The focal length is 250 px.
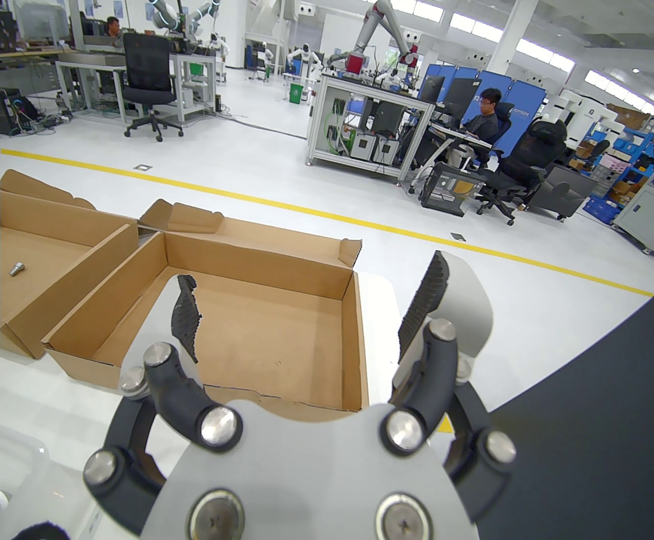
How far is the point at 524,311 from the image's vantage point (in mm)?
1568

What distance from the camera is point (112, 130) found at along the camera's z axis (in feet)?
8.46

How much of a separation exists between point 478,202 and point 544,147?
824mm

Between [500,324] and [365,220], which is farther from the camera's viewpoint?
[365,220]

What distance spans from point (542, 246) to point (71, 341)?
333.0 cm

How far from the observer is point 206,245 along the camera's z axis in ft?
1.29

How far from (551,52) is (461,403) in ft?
27.52

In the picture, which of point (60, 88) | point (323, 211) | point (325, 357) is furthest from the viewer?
point (60, 88)

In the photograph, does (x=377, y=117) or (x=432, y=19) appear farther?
(x=432, y=19)

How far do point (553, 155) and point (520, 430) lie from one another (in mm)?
2990

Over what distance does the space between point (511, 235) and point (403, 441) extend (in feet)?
10.08

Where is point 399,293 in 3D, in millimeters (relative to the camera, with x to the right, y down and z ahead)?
(512, 202, 1485)

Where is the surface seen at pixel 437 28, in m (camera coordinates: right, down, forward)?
(2.745, -5.156, 4.989)

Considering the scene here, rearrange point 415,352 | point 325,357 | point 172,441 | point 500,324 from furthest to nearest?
point 500,324
point 325,357
point 172,441
point 415,352

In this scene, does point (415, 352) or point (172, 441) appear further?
point (172, 441)

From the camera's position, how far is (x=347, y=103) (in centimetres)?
245.8

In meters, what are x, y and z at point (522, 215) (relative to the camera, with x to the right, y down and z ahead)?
(2.577, -0.561, 2.859)

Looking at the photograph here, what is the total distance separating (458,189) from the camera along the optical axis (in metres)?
2.41

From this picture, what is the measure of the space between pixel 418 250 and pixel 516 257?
102.8cm

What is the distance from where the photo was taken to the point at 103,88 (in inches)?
122.46

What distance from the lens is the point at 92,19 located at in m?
2.80

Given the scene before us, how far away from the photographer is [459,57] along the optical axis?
5177mm

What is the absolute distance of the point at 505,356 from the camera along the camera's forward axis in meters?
1.27
